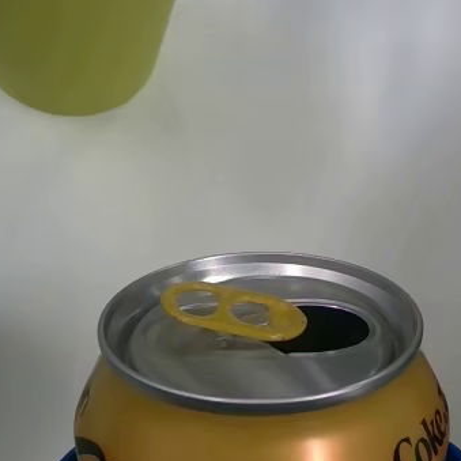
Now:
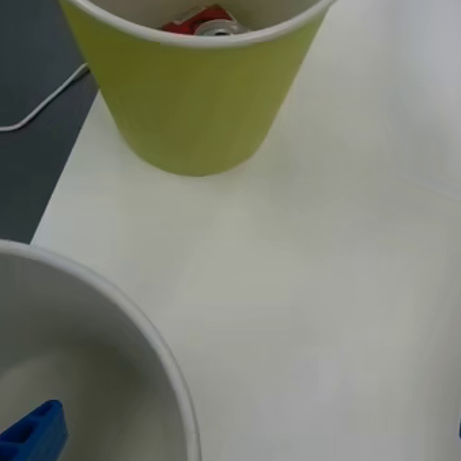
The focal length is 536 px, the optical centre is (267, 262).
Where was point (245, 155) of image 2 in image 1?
[120, 101]
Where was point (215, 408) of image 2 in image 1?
[50, 371]
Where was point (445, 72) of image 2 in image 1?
[349, 50]
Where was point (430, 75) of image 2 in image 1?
[334, 50]
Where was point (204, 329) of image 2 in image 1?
[50, 283]
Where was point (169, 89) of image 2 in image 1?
out of view
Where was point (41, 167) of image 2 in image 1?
out of view
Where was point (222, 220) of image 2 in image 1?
[87, 169]
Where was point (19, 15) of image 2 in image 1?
out of view
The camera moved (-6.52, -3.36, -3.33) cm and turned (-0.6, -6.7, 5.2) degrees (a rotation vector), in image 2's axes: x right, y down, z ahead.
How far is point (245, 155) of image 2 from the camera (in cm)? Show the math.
Same point in image 1: (120, 101)
Lens distortion: small
With the camera's turn undone = (120, 101) rotated by (0.6, 6.7, -5.2) degrees = (171, 110)
Disparity in x = 171 - 245 = -74 px
Pixels from centre = 171 - 267 = -96 px
Depth = (focal length * move right - pixels from centre * move ahead) / disparity = (536 * (-6.52) - (-96) * (-3.33)) / (-74) = (-3494.72 - 319.68) / (-74) = -3814.4 / (-74) = 51.5 cm
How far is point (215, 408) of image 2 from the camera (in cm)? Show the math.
Same point in image 1: (50, 371)
Lens distortion: small
With the camera's turn undone = (50, 371) rotated by (0.6, 6.7, -5.2) degrees = (130, 377)
Disparity in x = 130 - 215 = -85 px
Pixels from centre = 130 - 267 = -137 px
Depth = (focal length * move right - pixels from centre * move ahead) / disparity = (536 * (-6.52) - (-137) * (-3.33)) / (-85) = (-3494.72 - 456.21) / (-85) = -3950.93 / (-85) = 46.5 cm
